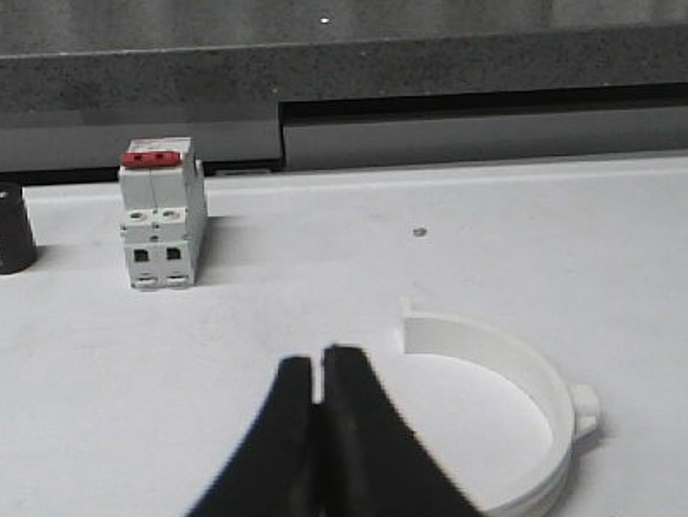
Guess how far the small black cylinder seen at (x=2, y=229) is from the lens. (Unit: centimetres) Looks like 47.5 centimetres.
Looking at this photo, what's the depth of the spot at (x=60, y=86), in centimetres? Looks like 52.9 centimetres.
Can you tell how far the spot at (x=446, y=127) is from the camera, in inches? Maybe 22.7 inches.
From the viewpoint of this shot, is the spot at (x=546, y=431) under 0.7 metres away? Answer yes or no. yes
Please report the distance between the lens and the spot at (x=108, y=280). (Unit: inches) Around 18.9 inches.
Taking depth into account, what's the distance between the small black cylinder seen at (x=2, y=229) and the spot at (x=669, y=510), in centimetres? Somewhere around 36.3 centimetres.
